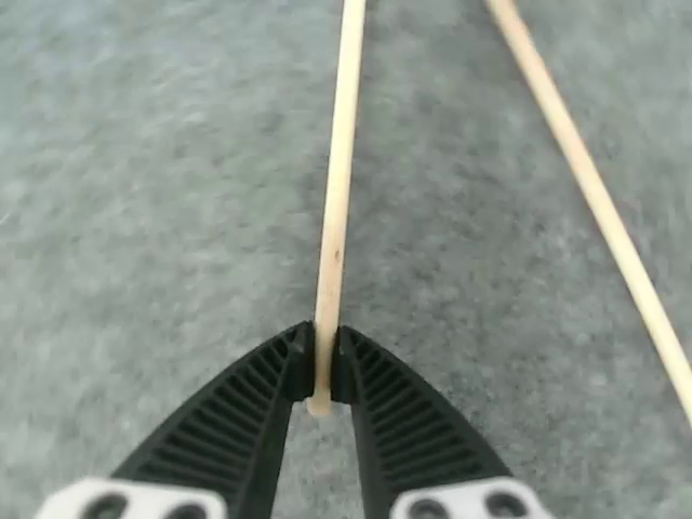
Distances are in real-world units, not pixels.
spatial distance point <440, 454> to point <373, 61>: 0.115 metres
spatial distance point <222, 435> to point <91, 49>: 0.134 metres
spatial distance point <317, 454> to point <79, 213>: 0.103 metres
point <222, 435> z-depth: 0.089 metres
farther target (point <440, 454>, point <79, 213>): point <79, 213>
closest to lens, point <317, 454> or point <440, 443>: point <440, 443>
